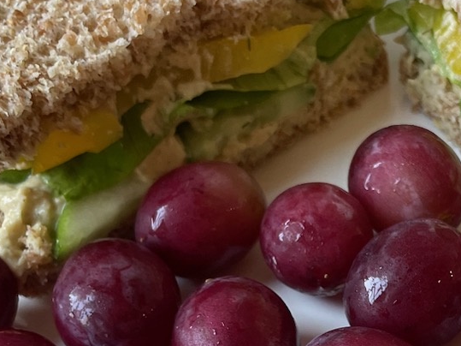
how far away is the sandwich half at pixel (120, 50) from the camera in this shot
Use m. It's 0.219 m away.
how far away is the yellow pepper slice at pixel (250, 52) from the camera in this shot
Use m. It's 0.241 m away.
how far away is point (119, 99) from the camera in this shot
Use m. It's 0.228 m away.
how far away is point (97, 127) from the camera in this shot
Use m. It's 0.225 m away.
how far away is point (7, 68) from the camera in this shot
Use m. It's 0.217 m away.
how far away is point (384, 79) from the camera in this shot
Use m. It's 0.265 m away.
